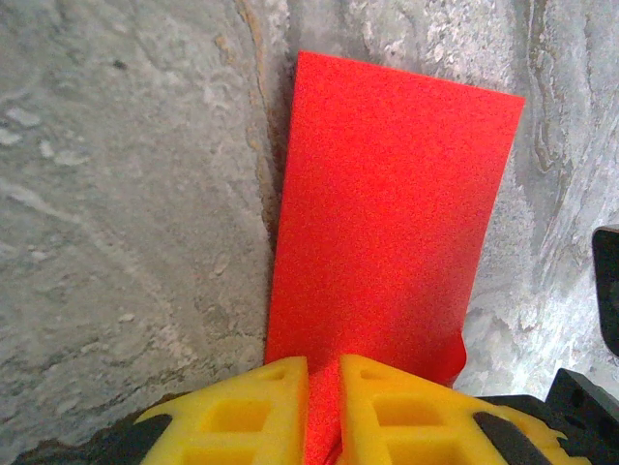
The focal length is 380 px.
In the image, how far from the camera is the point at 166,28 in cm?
5.2

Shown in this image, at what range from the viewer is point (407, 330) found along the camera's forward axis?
120 mm

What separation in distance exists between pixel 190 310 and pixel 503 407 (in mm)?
110

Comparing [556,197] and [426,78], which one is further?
[556,197]

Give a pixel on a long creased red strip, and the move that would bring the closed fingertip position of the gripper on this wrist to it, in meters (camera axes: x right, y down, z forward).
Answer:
[387,194], offset (0.017, -0.044, 0.000)

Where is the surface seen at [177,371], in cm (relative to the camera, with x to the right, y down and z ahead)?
(-2.5, 2.5, 6.9)

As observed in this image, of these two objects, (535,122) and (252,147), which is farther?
(535,122)

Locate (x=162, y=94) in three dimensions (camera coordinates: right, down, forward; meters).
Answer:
(-0.022, -0.020, 0.054)

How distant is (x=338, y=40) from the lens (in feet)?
0.24

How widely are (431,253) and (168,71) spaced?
0.09 metres

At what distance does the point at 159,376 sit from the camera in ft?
0.22

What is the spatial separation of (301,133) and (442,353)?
0.11m

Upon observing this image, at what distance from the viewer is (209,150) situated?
0.200 feet

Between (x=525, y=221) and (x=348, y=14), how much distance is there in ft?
0.45

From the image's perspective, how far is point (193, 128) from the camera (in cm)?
5.8

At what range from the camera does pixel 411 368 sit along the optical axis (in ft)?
0.43

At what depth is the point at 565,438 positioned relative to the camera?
10.9cm

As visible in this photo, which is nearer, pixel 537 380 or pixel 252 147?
pixel 252 147
